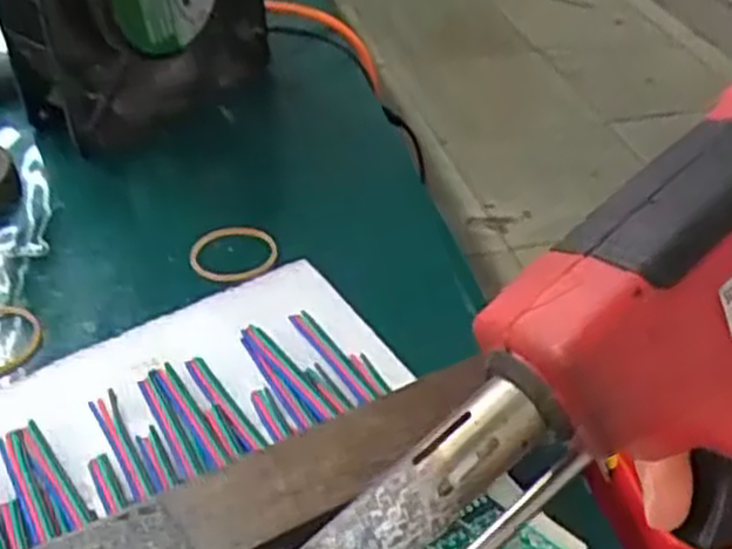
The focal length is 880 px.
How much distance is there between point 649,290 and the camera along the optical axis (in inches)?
5.58

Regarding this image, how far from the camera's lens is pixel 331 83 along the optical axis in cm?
48.1

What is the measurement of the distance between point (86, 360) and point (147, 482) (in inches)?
2.21

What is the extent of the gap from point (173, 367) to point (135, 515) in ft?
0.238

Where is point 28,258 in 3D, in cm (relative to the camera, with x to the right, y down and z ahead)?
(-13.0, -0.6, 34.9)

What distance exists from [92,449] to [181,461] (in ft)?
0.086

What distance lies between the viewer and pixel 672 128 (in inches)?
83.79

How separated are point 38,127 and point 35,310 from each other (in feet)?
0.465

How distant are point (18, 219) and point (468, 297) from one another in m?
0.335

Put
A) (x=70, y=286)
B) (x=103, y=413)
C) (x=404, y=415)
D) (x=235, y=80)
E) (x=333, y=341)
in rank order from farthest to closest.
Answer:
1. (x=235, y=80)
2. (x=70, y=286)
3. (x=333, y=341)
4. (x=103, y=413)
5. (x=404, y=415)

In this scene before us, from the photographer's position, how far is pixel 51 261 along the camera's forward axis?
1.139 feet

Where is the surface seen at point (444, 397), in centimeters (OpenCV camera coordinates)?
(2.1, 3.4, 24.1)

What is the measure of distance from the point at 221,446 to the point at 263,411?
1.8 cm

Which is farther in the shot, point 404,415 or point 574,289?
point 404,415

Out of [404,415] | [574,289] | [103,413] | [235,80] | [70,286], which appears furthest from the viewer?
[235,80]

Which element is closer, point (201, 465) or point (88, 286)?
point (201, 465)

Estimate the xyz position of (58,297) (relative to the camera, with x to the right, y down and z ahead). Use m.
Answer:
(-0.113, 0.008, 0.331)

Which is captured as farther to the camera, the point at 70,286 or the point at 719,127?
the point at 70,286

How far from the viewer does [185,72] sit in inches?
17.41

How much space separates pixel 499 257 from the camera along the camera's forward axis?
5.248 ft

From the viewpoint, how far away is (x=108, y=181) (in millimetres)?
408

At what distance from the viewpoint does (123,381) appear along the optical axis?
0.279m

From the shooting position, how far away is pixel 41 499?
0.800 feet
